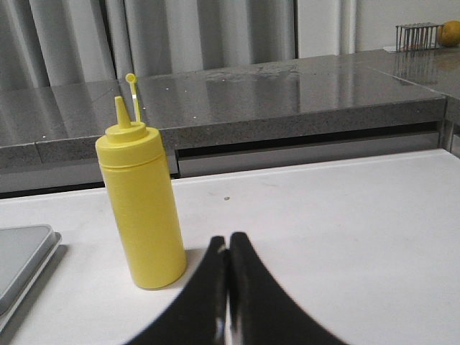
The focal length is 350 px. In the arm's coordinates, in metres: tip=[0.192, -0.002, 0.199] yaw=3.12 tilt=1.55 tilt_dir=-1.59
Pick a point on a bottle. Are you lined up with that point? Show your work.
Bottle: pixel (131, 157)
Where the gripper would land if lowered vertically: below the picture
Offset right in the picture ~ -0.094 m
Offset up in the picture ~ 0.196 m
Picture right, in the arm's axes = (cos(yaw), sin(yaw)) = (cos(3.12), sin(3.12)) = (-1.000, 0.022)
Picture up, in the arm's axes = (-sin(yaw), cos(yaw)) = (-0.022, -1.000)
Move = offset right * picture right + offset up * picture up = -0.094 * (-1.000, 0.022) + 0.196 * (-0.022, -1.000) = (0.090, -0.198) m
Target = tip + move = (0.192, -0.002) + (0.090, -0.198) = (0.282, -0.200) m
Length of the move = sqrt(0.090**2 + (-0.198)**2) = 0.217 m
Lined up (within 0.02 m)? 0.217 >= 0.02, so no
